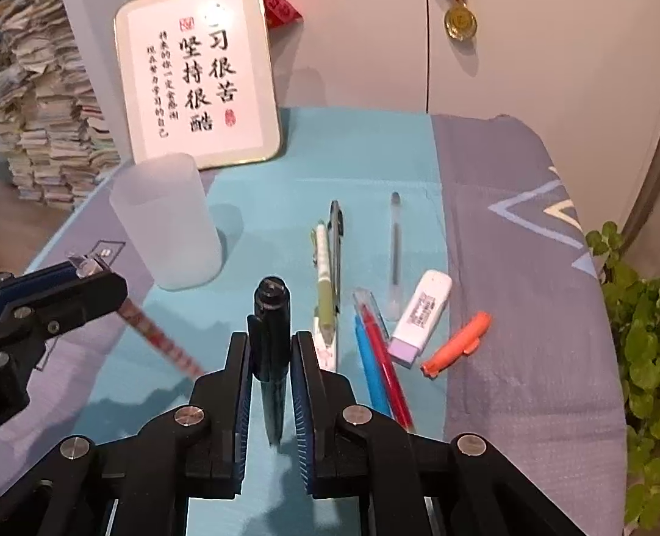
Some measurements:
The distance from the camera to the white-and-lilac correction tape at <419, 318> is 26.1 cm.
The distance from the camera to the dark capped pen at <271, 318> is 10.4 cm.
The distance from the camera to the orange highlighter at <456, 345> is 25.0 cm.
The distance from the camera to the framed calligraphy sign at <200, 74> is 38.4 cm.
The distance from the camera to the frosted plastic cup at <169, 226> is 25.7 cm.
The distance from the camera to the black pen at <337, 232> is 33.7 cm.
